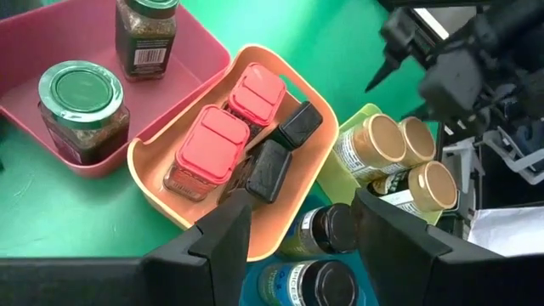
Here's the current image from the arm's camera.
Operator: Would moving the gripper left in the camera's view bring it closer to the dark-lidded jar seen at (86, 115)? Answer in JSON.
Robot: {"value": "yes"}
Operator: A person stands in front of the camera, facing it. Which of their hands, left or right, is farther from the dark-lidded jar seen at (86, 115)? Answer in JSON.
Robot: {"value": "left"}
